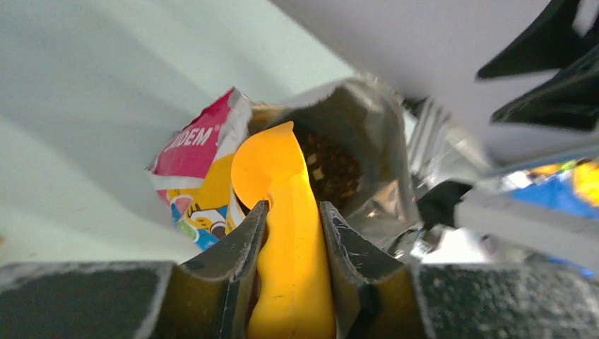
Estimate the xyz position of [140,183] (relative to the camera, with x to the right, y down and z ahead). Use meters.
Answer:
(-0.237, 0.019, 0.443)

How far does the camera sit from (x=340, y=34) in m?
0.690

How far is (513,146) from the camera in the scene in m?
0.751

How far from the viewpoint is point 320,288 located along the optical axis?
0.090 m

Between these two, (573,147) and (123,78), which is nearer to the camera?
(123,78)

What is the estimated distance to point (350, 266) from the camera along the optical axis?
3.16 inches

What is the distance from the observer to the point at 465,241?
0.707 metres

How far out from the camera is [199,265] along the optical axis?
0.075 meters

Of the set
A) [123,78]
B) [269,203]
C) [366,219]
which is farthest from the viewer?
[123,78]

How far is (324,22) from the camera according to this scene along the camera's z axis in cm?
67.4

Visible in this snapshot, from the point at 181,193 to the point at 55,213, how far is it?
204 millimetres

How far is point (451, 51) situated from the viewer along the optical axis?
62.9cm

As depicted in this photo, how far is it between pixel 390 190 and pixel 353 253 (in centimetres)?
23.1

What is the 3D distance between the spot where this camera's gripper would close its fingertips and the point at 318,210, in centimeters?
2.0

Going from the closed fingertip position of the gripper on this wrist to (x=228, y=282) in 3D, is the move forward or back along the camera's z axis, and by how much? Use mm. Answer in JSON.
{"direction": "back", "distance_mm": 83}

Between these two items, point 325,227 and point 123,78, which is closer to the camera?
point 325,227

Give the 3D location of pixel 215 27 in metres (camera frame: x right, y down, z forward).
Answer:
(-0.159, -0.261, 0.554)

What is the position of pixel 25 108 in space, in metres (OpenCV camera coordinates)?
(-0.372, -0.083, 0.404)

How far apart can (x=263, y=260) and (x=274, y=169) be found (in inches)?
2.86

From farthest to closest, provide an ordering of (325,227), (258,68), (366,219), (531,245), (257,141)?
(258,68) > (531,245) > (366,219) > (257,141) > (325,227)

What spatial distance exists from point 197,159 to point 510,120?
0.313 m

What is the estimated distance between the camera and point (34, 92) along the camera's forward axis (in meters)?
0.413

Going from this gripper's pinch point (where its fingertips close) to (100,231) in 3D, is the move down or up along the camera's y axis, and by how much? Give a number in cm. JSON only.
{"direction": "down", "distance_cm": 6.5}

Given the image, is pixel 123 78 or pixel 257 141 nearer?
pixel 257 141

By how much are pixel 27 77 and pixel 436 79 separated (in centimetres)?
75.3

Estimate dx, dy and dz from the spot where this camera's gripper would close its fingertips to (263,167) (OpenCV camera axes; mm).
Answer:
(-19, -19, 22)

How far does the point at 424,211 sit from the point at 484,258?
1.055 feet
